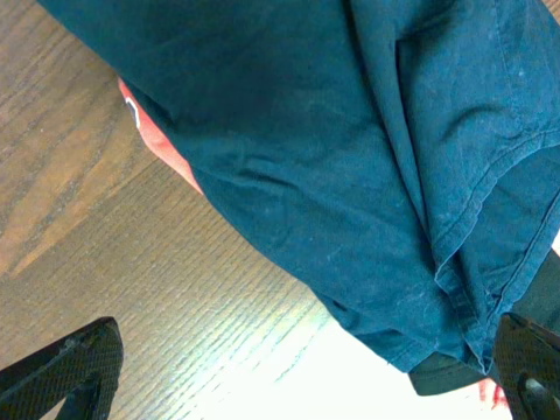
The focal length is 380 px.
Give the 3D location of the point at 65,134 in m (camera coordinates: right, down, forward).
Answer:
(-0.138, -0.049, 0.252)

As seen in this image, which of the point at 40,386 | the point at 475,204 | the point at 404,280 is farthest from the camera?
the point at 404,280

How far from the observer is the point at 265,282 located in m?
0.255

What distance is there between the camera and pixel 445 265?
0.213 m

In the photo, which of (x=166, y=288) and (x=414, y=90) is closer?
(x=414, y=90)

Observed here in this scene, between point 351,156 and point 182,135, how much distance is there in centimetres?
9.9

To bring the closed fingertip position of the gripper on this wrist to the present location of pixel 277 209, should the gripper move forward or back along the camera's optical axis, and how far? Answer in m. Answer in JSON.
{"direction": "forward", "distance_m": 0.128}

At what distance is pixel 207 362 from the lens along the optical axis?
0.831 feet

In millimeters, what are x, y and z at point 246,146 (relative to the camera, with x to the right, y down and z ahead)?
(-19, -36, 219)

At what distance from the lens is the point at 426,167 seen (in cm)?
20.7

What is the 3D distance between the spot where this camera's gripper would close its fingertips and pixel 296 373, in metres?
0.178

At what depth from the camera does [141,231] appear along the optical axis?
0.253 metres

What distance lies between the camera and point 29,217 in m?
0.251

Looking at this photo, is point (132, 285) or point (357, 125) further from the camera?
point (132, 285)

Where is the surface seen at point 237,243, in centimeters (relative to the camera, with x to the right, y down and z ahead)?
(-2.8, 2.2, 25.5)

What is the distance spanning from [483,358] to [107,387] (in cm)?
19.7

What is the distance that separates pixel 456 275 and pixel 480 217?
2.00 inches

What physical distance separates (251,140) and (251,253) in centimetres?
7.8

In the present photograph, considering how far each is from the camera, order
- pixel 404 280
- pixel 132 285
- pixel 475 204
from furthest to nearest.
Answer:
pixel 132 285 → pixel 404 280 → pixel 475 204

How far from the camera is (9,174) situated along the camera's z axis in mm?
250

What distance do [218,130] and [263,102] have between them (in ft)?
0.100

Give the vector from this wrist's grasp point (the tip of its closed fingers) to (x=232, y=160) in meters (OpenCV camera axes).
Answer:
(-0.033, -0.063, 0.125)

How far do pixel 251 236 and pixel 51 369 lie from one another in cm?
15.5

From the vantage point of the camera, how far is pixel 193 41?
22.4 cm

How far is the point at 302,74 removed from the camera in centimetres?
22.2

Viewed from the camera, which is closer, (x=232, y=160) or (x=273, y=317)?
(x=232, y=160)

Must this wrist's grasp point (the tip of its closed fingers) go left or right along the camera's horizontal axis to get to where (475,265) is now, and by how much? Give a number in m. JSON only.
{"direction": "right", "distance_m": 0.104}
